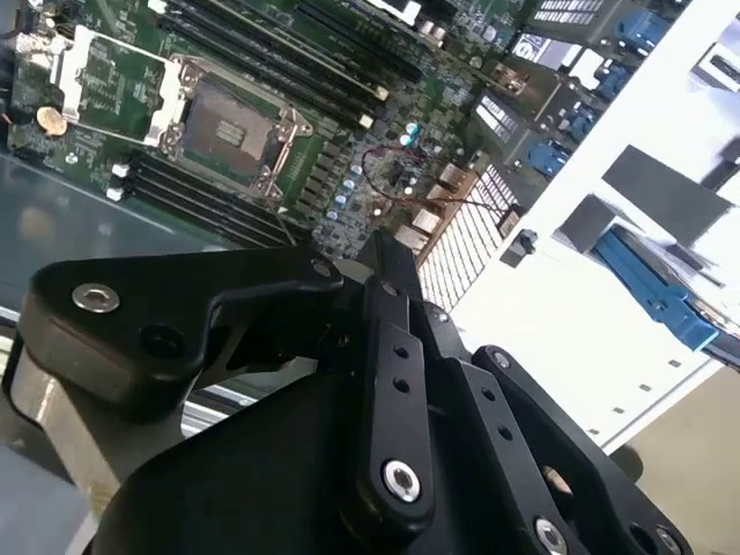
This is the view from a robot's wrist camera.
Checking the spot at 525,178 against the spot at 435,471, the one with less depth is the spot at 435,471.
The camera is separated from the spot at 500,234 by 21.7 cm.
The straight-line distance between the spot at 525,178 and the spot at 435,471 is 18.4 cm.
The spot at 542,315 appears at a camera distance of 44.0 cm.
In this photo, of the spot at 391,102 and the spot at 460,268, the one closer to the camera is the spot at 460,268.
